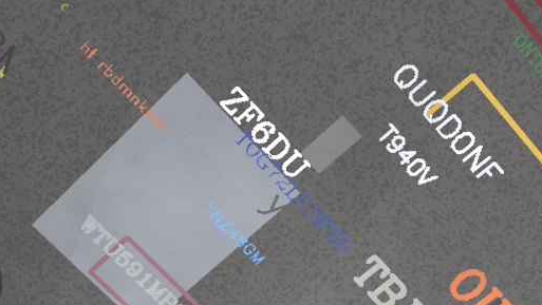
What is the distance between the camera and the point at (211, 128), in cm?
19.0cm
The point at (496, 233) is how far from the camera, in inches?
7.6in
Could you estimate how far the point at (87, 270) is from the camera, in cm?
20.5cm
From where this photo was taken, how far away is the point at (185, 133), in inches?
7.5in
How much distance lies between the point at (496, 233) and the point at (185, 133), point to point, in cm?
13.4cm
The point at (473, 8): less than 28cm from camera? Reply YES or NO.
YES
